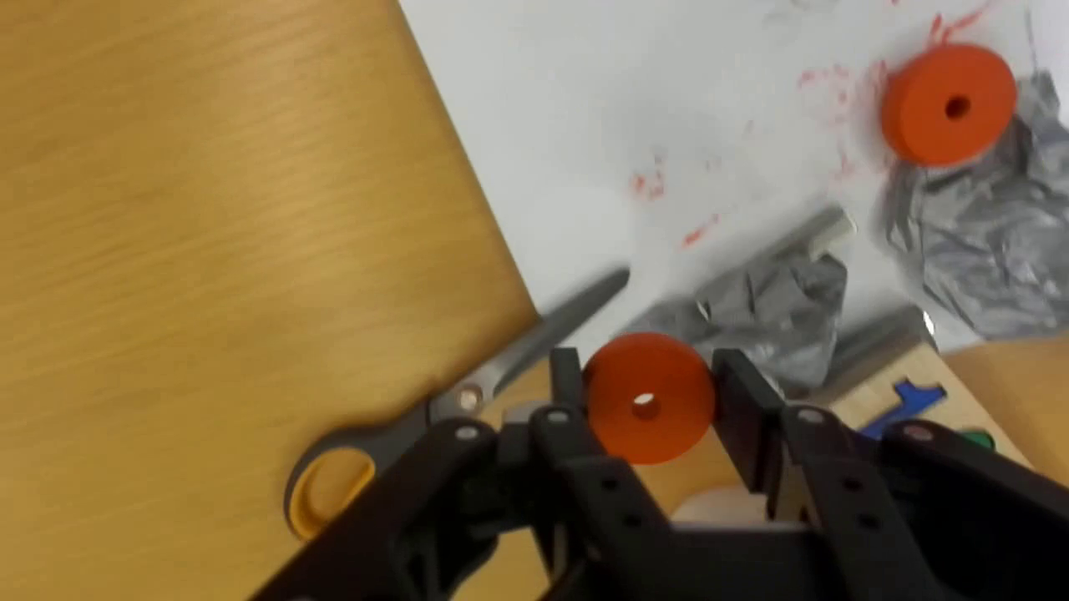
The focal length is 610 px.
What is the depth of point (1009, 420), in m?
0.26
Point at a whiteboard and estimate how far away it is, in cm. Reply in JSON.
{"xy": [568, 151], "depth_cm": 21.2}
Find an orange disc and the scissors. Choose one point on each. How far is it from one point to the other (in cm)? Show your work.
Orange disc: pixel (651, 431), depth ≈ 16.7 cm
Scissors: pixel (473, 396), depth ≈ 25.5 cm
Gap in the image plane ≈ 5.8 cm
Depth gap = 25.5 - 16.7 = 8.8 cm
Distance = √(gap in the image plane² + depth gap²) = √(5.8² + 8.8²) = 10.5 cm
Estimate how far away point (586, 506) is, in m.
0.09
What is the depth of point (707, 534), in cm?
9.5
